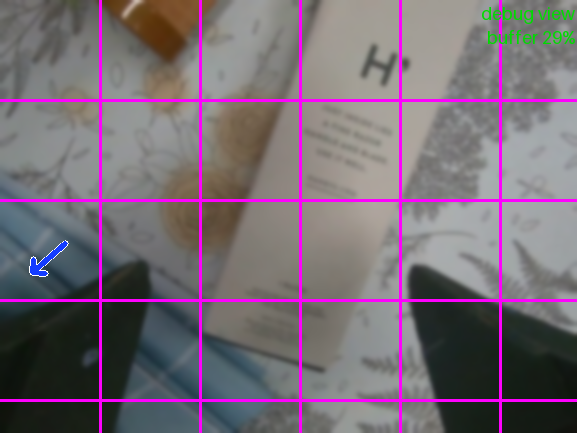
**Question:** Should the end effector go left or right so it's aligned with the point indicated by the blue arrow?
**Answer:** left

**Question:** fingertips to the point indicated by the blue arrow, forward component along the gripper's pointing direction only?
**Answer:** approximately 0.8 inches

